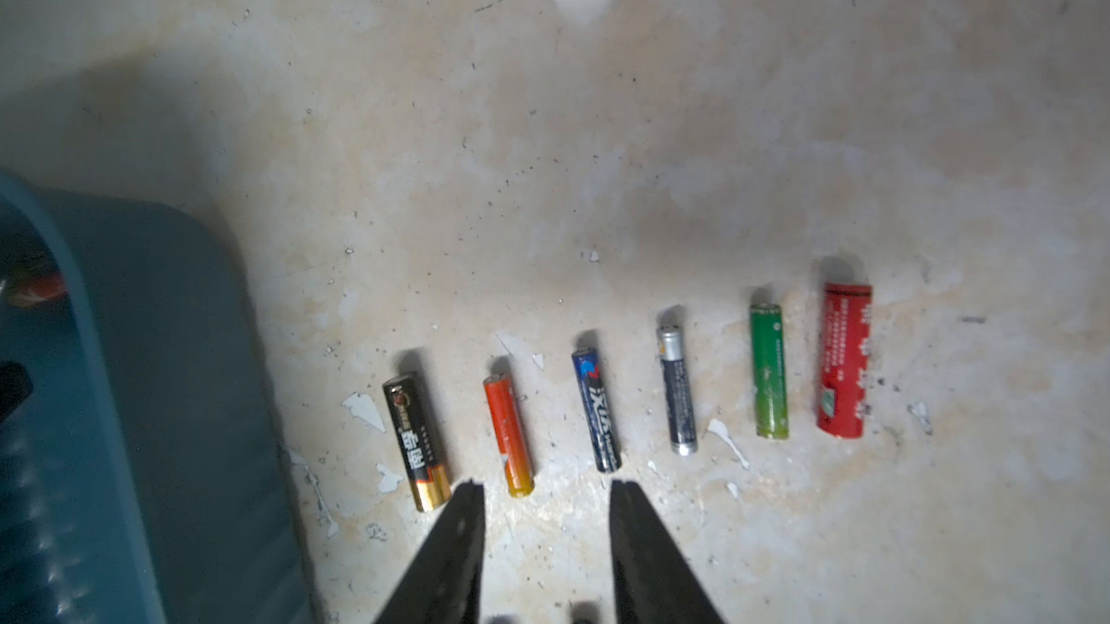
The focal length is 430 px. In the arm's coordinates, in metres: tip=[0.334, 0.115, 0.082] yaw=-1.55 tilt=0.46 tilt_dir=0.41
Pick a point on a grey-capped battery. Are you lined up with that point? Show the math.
Grey-capped battery: pixel (683, 437)
Spot straight below the gripper: (574, 397)
Gap right in the image ≈ 0.039 m
Gap up in the image ≈ -0.008 m
Image right, in the arm's axes = (cos(yaw), sin(yaw)) = (cos(-1.55), sin(-1.55)) = (0.021, -1.000)
Image up, in the arm's axes = (-sin(yaw), cos(yaw)) = (1.000, 0.021)
Move = gap right · image right + gap up · image up = 0.039 · (0.021, -1.000) + (-0.008) · (1.000, 0.021) = (-0.007, -0.039) m
Goal = tip + move = (0.334, 0.115) + (-0.007, -0.039) = (0.327, 0.076) m
Length of the move = √((-0.007)² + (-0.039)²) = 0.040 m
Lined up (within 0.02 m)? 0.040 ≥ 0.02, so no
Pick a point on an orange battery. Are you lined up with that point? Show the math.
Orange battery: pixel (499, 394)
Spot straight below the gripper: (574, 397)
Gap right in the image ≈ -0.027 m
Gap up in the image ≈ 0.003 m
Image right, in the arm's axes = (cos(yaw), sin(yaw)) = (cos(-1.55), sin(-1.55)) = (0.021, -1.000)
Image up, in the arm's axes = (-sin(yaw), cos(yaw)) = (1.000, 0.021)
Move = gap right · image right + gap up · image up = -0.027 · (0.021, -1.000) + 0.003 · (1.000, 0.021) = (0.002, 0.027) m
Goal = tip + move = (0.334, 0.115) + (0.002, 0.027) = (0.336, 0.142) m
Length of the move = √(0.002² + 0.027²) = 0.027 m
Lined up (within 0.02 m)? 0.027 ≥ 0.02, so no
